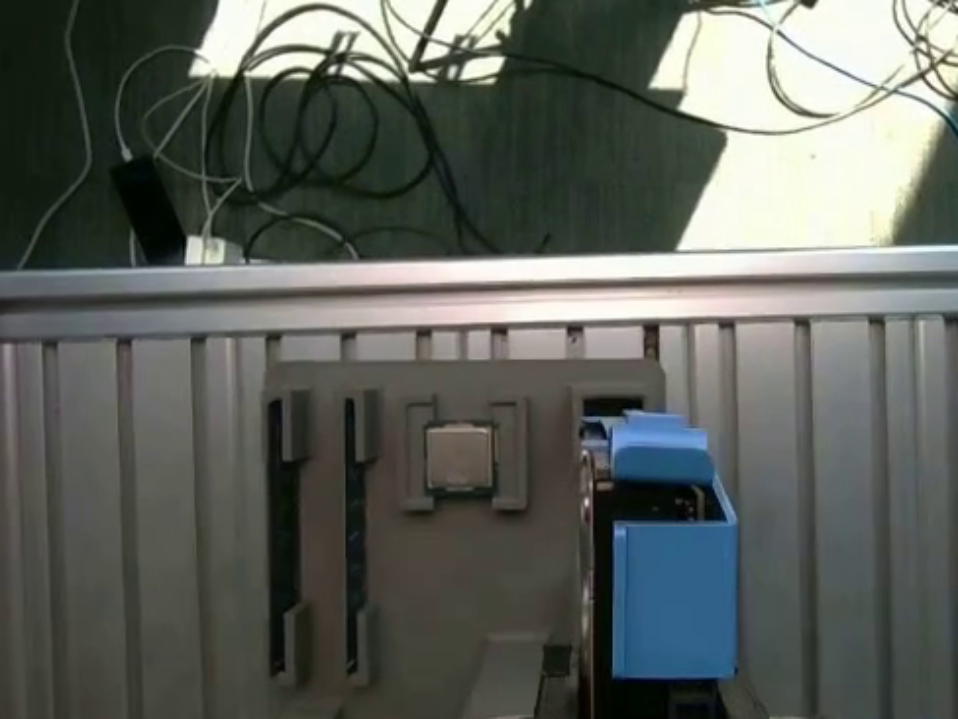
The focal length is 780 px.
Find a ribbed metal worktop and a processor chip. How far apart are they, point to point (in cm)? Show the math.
Ribbed metal worktop: at (951, 549), depth ≈ 41.2 cm
Processor chip: at (462, 460), depth ≈ 39.0 cm
Offset in the image plane ≈ 26.1 cm
Depth offset = 41.2 - 39.0 = 2.2 cm
Straight-line distance = √(offset in the image plane² + depth offset²) = √(26.1² + 2.2²) = 26.2 cm
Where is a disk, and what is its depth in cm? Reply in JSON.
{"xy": [674, 586], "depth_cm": 11.4}
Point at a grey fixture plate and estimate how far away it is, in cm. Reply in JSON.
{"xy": [483, 576], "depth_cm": 40.2}
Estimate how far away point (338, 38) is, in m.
1.244
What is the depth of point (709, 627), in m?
0.114
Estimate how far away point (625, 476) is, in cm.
12.5
